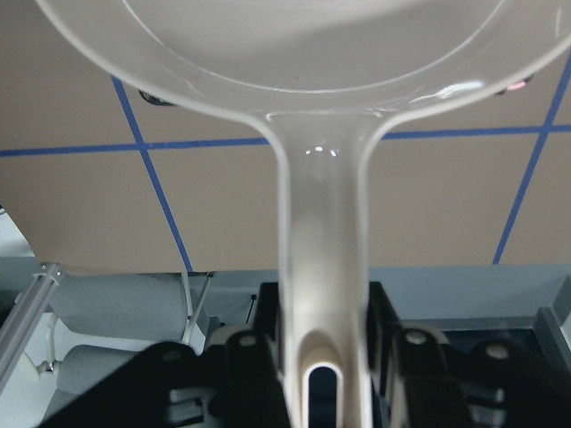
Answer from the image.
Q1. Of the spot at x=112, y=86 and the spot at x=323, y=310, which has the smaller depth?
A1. spot at x=323, y=310

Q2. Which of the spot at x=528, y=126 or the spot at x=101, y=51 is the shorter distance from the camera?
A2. spot at x=101, y=51

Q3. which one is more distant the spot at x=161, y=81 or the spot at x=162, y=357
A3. spot at x=161, y=81

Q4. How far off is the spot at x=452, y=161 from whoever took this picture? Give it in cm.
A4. 51.2

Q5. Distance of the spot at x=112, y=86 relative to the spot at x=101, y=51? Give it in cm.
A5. 34.9

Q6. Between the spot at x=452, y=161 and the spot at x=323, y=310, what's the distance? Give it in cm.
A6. 43.0

